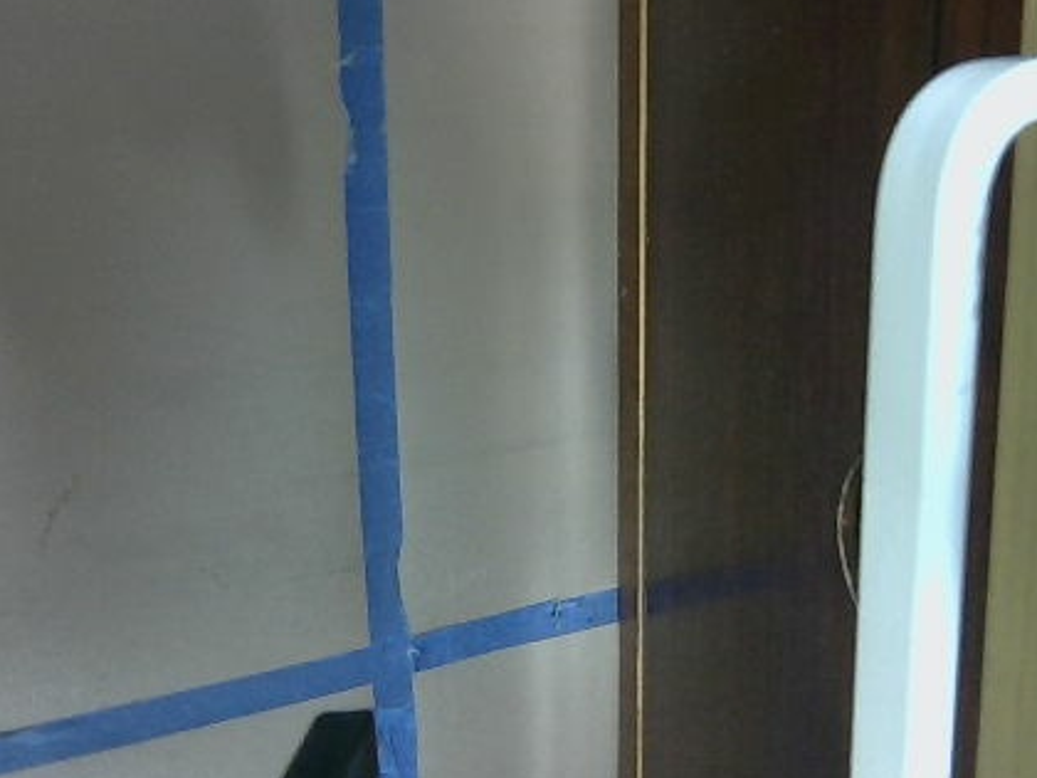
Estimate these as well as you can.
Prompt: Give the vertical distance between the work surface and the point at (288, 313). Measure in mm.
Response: It's 0 millimeters up.

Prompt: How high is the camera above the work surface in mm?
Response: The camera is at 263 millimeters.

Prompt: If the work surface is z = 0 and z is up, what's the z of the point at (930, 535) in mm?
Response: Its height is 161 millimeters.

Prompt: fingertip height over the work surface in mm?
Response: The drop is 139 millimeters.

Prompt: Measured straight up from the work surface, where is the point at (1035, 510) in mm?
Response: Its height is 153 millimeters.

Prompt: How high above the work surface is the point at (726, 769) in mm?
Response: Its height is 56 millimeters.

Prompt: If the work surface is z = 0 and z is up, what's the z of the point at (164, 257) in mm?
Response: It's 0 millimeters up.

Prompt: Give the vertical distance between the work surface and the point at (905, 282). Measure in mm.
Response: Its height is 156 millimeters.

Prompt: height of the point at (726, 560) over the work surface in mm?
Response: Its height is 55 millimeters.

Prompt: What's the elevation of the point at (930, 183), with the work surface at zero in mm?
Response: It's 158 millimeters up.

